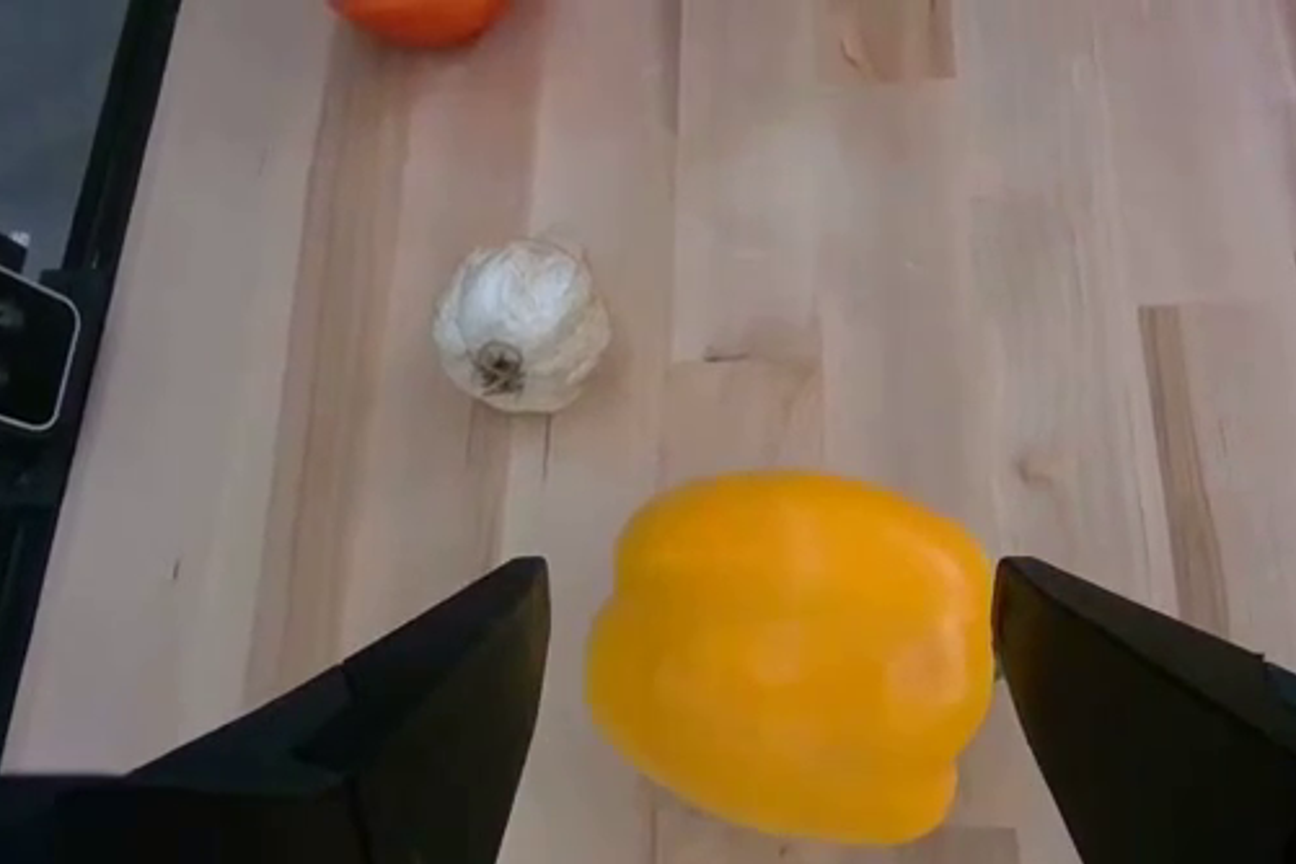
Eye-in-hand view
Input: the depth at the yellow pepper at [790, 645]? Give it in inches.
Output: I'd estimate 6.0 in.
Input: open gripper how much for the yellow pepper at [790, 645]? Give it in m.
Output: I'd say 0.076 m.
